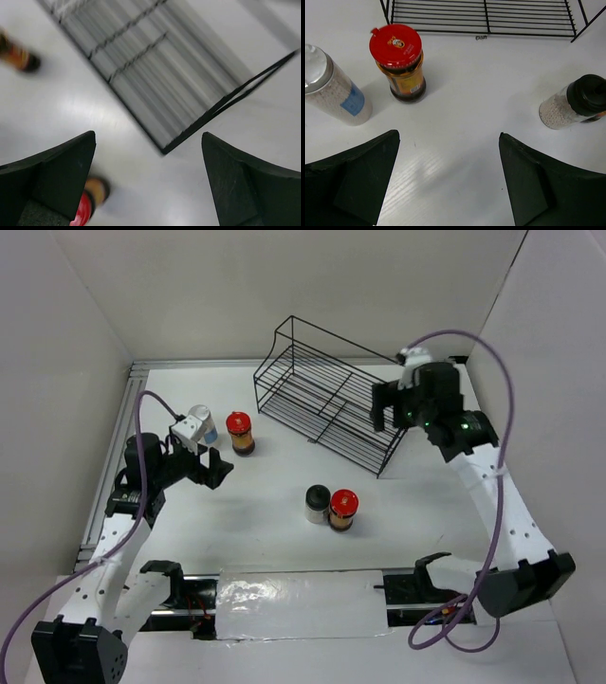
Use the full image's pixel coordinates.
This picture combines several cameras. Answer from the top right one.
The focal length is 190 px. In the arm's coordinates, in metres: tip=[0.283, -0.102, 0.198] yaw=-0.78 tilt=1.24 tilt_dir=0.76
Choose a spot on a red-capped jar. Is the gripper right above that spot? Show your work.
Red-capped jar: at (399, 61)
Where the gripper would land: (442, 161)
Gap right in the image ≈ -0.060 m
Gap up in the image ≈ 0.105 m
Image right, in the arm's axes = (cos(yaw), sin(yaw)) = (cos(-0.78), sin(-0.78)) = (0.711, -0.703)
Image up, in the arm's axes = (-sin(yaw), cos(yaw)) = (0.703, 0.711)
Move = gap right × image right + gap up × image up = -0.060 × (0.711, -0.703) + 0.105 × (0.703, 0.711) = (0.031, 0.117) m
New position = tip + move = (0.283, -0.102) + (0.031, 0.117) = (0.314, 0.015) m
Length of the move = √(0.031² + 0.117²) = 0.121 m
Lined up (within 0.02 m)? 0.121 ≥ 0.02, so no
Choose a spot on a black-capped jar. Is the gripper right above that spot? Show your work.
Black-capped jar: at (575, 101)
Where the gripper would land: (442, 161)
Gap right in the image ≈ 0.197 m
Gap up in the image ≈ 0.082 m
Image right, in the arm's axes = (cos(yaw), sin(yaw)) = (cos(-0.78), sin(-0.78)) = (0.711, -0.703)
Image up, in the arm's axes = (-sin(yaw), cos(yaw)) = (0.703, 0.711)
Move = gap right × image right + gap up × image up = 0.197 × (0.711, -0.703) + 0.082 × (0.703, 0.711) = (0.198, -0.080) m
New position = tip + move = (0.283, -0.102) + (0.198, -0.080) = (0.481, -0.182) m
Length of the move = √(0.198² + (-0.080)²) = 0.214 m
Lined up (within 0.02 m)? 0.214 ≥ 0.02, so no
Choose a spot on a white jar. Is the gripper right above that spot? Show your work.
White jar: at (333, 89)
Where the gripper would land: (442, 161)
Gap right in the image ≈ -0.138 m
Gap up in the image ≈ 0.069 m
Image right, in the arm's axes = (cos(yaw), sin(yaw)) = (cos(-0.78), sin(-0.78)) = (0.711, -0.703)
Image up, in the arm's axes = (-sin(yaw), cos(yaw)) = (0.703, 0.711)
Move = gap right × image right + gap up × image up = -0.138 × (0.711, -0.703) + 0.069 × (0.703, 0.711) = (-0.050, 0.146) m
New position = tip + move = (0.283, -0.102) + (-0.050, 0.146) = (0.233, 0.044) m
Length of the move = √((-0.050)² + 0.146²) = 0.154 m
Lined up (within 0.02 m)? 0.154 ≥ 0.02, so no
